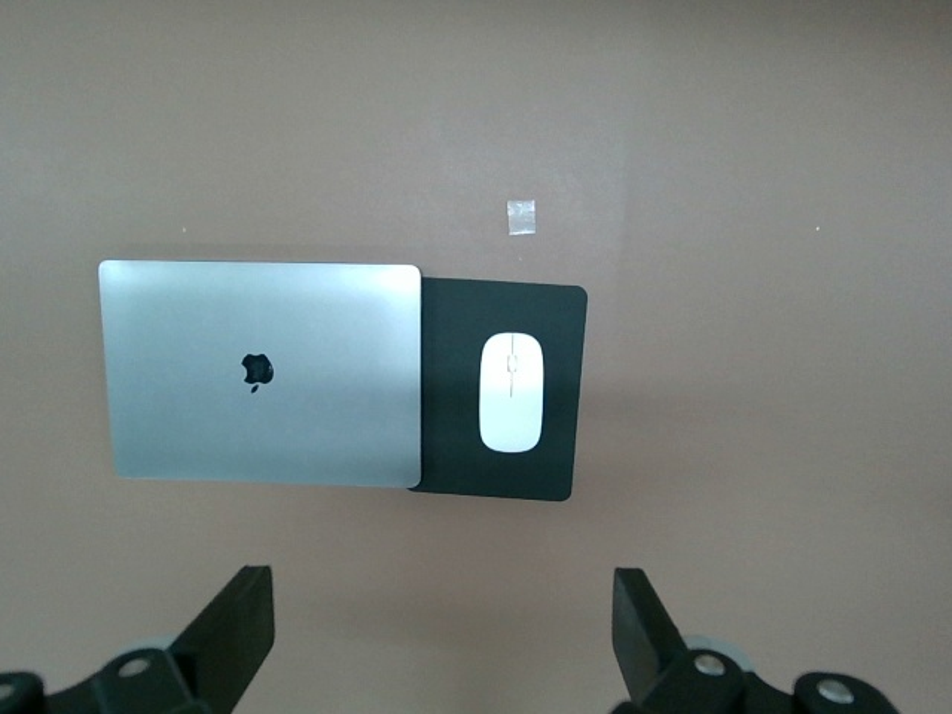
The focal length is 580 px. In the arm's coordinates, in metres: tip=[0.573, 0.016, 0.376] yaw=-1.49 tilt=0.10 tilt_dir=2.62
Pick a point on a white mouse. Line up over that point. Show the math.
White mouse: at (510, 365)
Spot straight below the gripper: (492, 361)
Gap right in the image ≈ 0.018 m
Gap up in the image ≈ -0.003 m
Image right, in the arm's axes = (cos(yaw), sin(yaw)) = (cos(-1.49), sin(-1.49)) = (0.081, -0.997)
Image up, in the arm's axes = (-sin(yaw), cos(yaw)) = (0.997, 0.081)
Move = gap right × image right + gap up × image up = 0.018 × (0.081, -0.997) + (-0.003) × (0.997, 0.081) = (-0.002, -0.018) m
Target = tip + move = (0.573, 0.016) + (-0.002, -0.018) = (0.571, -0.002) m
Length of the move = √((-0.002)² + (-0.018)²) = 0.018 m
Lined up already (within 0.02 m)? 0.018 < 0.02, so yes
